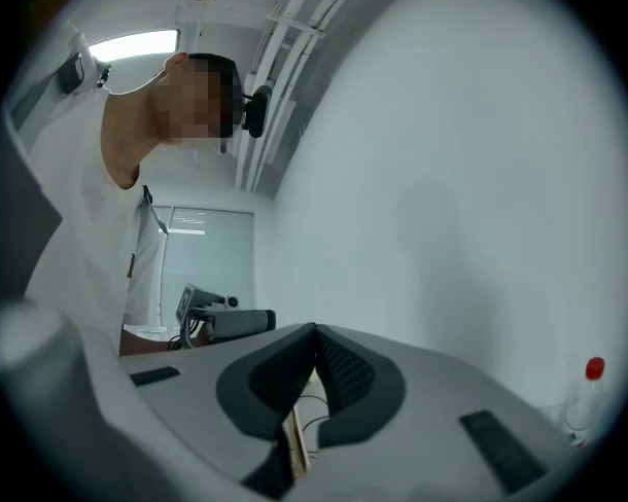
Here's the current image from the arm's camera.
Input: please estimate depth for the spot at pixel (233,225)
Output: About 2.04 metres
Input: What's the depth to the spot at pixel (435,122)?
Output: About 0.34 metres
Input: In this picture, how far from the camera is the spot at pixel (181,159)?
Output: About 1.86 metres
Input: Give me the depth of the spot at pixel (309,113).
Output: About 1.30 metres
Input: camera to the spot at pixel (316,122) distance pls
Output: About 1.13 metres
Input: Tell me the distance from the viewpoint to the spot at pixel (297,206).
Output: About 1.42 metres
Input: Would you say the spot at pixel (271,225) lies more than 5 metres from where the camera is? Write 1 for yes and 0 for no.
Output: 0
